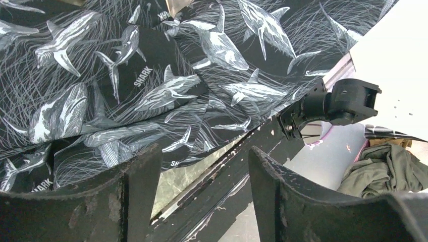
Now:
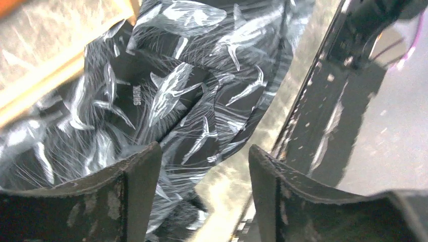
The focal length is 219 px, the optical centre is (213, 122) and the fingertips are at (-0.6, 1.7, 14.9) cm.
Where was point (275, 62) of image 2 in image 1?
[261, 120]
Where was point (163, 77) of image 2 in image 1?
[175, 75]
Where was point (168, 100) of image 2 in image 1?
[165, 97]
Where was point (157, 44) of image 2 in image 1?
[187, 47]
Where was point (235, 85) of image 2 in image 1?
[225, 116]
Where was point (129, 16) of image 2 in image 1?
out of view
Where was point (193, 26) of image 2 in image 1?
[221, 57]
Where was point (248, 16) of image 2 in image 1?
[260, 81]
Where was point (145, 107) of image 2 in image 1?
[141, 90]
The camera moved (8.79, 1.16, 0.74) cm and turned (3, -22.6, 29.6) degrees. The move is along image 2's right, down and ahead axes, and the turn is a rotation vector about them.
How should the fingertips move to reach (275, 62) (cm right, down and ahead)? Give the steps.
In image 1: (261, 120)
Lens distortion: small
Corrected for the turn = (261, 120) rotated by (-3, 22.6, -29.6) degrees = (355, 79)
Shift in x = 355 - 275 = 80 px
Pixels from centre = 355 - 213 = 142 px
Depth = (focal length * move right - pixels from centre * move ahead) / shift = (219 * 8.79 - 142 * 0.74) / 80 = (1925.01 - 105.08) / 80 = 1819.93 / 80 = 22.7 cm
Right of the camera = (x - centre x) * depth / focal length = (275 - 213) * 22.7 / 219 = 6.4 cm
Down from the camera = (y - centre y) * depth / focal length = (62 - 122) * 22.7 / 219 = -6.2 cm
Offset = (right, down, depth) - fingertips = (6.4, -6.2, 22.7) - (-0.6, 1.7, 14.9) = (7.0, -7.9, 7.8) cm
Is that point where the fingertips would close? no
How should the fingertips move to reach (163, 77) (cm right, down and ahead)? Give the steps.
In image 1: (175, 75)
Lens distortion: small
Corrected for the turn = (175, 75) rotated by (-3, 22.6, -29.6) degrees = (243, 89)
Shift in x = 243 - 163 = 80 px
Pixels from centre = 243 - 213 = 30 px
Depth = (focal length * move right - pixels from centre * move ahead) / shift = (219 * 8.79 - 30 * 0.74) / 80 = (1925.01 - 22.2) / 80 = 1902.81 / 80 = 23.8 cm
Right of the camera = (x - centre x) * depth / focal length = (163 - 213) * 23.8 / 219 = -5.4 cm
Down from the camera = (y - centre y) * depth / focal length = (77 - 122) * 23.8 / 219 = -4.9 cm
Offset = (right, down, depth) - fingertips = (-5.4, -4.9, 23.8) - (-0.6, 1.7, 14.9) = (-4.8, -6.6, 8.9) cm
Is that point where the fingertips would close? no
